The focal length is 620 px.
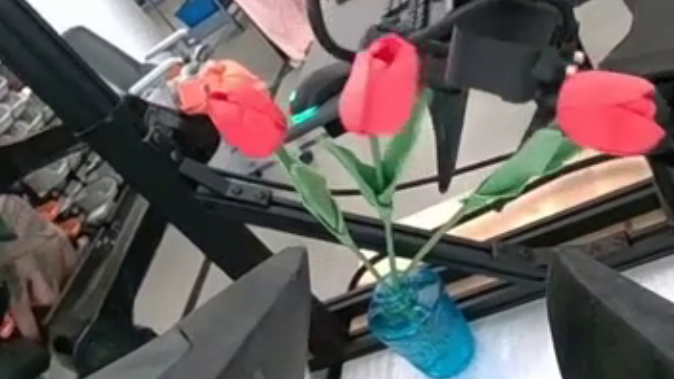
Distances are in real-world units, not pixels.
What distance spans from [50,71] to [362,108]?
0.278m

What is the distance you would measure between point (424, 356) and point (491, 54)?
279 mm

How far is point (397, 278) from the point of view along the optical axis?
1.647ft

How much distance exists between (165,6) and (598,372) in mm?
5198

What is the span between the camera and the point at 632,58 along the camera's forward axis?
0.392 m

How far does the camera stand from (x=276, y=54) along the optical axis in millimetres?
4040

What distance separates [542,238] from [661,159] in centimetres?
13.4

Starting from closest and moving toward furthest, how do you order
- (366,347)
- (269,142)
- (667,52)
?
1. (269,142)
2. (667,52)
3. (366,347)

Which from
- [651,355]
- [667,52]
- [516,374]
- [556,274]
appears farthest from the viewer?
[516,374]

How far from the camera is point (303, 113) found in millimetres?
945

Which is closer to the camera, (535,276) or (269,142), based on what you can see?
(269,142)

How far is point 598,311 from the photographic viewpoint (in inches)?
3.27

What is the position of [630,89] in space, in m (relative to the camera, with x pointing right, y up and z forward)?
(0.127, 0.043, 0.257)

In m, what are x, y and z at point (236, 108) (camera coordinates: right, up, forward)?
(-0.050, 0.041, 0.312)

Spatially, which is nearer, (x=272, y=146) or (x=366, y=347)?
(x=272, y=146)

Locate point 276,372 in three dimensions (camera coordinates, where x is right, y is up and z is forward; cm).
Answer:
(-0.8, -2.5, 8.5)

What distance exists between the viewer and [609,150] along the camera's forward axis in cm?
27.0

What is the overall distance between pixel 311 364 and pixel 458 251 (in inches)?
8.15

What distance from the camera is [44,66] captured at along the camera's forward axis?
1.438ft

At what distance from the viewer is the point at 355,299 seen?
0.630m

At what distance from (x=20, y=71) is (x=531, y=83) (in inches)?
13.68

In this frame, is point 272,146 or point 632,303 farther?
point 272,146

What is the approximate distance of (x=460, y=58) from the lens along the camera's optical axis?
317mm
